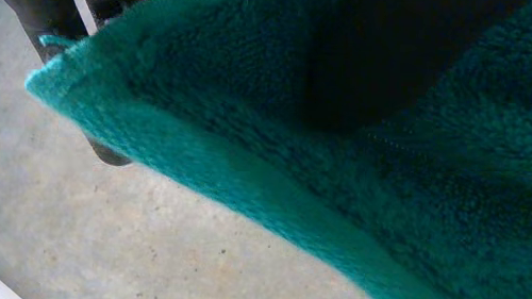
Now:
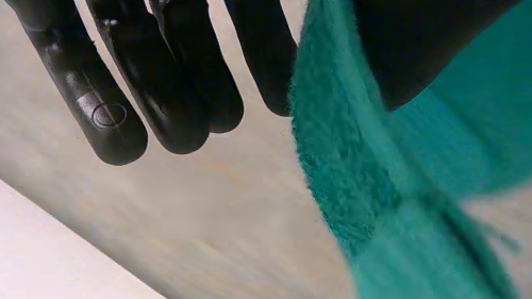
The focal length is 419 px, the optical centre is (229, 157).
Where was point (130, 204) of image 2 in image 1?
out of view
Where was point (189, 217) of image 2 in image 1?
out of view
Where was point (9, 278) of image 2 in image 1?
out of view
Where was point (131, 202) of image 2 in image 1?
out of view
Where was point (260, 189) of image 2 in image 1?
out of view
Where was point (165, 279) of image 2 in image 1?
out of view
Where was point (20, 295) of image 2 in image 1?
out of view
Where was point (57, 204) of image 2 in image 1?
out of view
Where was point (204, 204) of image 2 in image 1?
out of view
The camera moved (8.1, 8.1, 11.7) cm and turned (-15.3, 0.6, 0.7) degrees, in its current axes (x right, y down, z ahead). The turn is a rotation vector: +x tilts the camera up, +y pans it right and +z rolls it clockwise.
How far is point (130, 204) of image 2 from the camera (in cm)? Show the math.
In image 1: out of view, so can't triangulate
Depth ≈ 67.8 cm
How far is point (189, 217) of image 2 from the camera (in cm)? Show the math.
In image 1: out of view, so can't triangulate
Depth ≈ 65.0 cm
